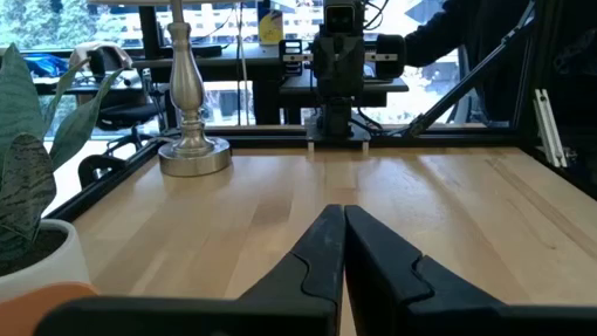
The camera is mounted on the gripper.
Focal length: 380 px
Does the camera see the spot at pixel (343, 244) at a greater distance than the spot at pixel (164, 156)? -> no
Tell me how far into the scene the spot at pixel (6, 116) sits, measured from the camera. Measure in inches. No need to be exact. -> 12 inches
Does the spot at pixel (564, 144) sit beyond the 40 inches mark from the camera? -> no
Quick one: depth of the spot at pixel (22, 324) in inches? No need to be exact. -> 9 inches
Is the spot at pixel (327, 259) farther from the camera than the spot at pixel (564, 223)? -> no
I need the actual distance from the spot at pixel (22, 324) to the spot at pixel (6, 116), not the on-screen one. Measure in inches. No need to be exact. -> 7 inches
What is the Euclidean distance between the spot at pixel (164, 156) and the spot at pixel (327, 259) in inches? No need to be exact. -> 25 inches
